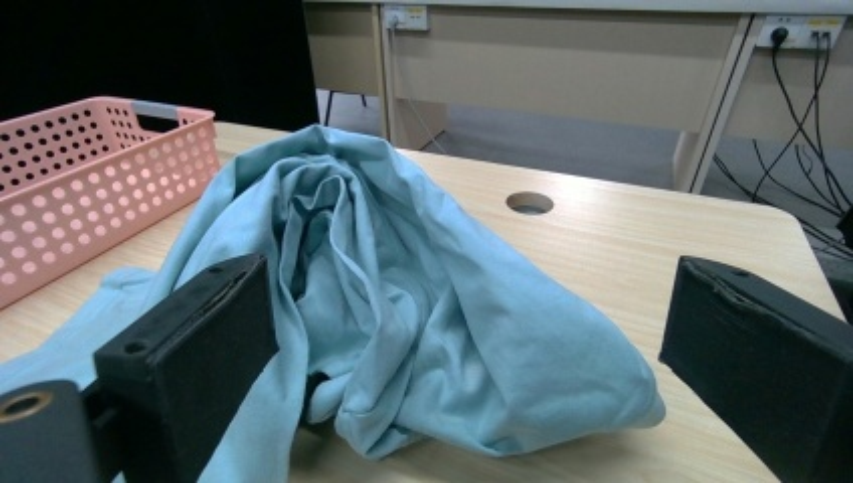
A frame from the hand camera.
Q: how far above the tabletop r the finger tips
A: The drop is 161 mm.
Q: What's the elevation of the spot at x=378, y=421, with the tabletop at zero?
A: Its height is 48 mm.
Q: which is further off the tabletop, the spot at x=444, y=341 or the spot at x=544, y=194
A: The spot at x=444, y=341 is higher.
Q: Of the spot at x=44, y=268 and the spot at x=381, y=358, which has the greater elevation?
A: It's the spot at x=381, y=358.
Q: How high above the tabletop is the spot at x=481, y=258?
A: Its height is 95 mm.
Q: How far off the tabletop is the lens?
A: It's 231 mm up.
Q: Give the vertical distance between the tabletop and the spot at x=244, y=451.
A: Its height is 43 mm.
